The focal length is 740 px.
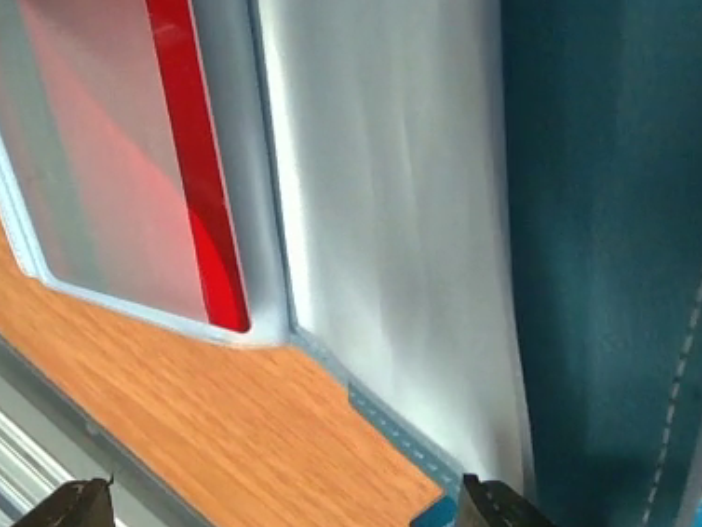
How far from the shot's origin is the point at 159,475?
0.21m

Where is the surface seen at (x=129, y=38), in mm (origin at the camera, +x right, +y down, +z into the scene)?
(-33, -34, 107)

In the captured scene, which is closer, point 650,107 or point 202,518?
point 650,107

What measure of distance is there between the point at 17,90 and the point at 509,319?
96mm

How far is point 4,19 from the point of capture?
0.12 m

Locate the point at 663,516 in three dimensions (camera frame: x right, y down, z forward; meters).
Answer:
(0.042, 0.034, 0.103)

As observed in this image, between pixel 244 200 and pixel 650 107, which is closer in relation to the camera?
pixel 650 107

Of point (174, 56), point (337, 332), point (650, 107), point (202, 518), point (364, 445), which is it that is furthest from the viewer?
point (202, 518)

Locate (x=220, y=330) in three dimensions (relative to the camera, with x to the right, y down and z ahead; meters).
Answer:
(-0.025, 0.013, 0.138)

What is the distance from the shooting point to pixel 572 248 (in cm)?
9.2

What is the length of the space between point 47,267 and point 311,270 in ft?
0.23

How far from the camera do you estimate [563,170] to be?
89 mm

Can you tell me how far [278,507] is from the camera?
0.19m

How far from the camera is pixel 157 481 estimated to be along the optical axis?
214 mm

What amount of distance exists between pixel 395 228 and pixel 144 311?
67 millimetres

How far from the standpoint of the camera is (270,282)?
130mm

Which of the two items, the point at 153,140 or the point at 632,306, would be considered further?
the point at 153,140

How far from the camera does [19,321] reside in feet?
0.67

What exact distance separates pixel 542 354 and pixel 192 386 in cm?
10.1

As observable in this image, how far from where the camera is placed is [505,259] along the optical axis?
0.314 ft

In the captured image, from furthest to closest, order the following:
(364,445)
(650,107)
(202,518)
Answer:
(202,518) → (364,445) → (650,107)
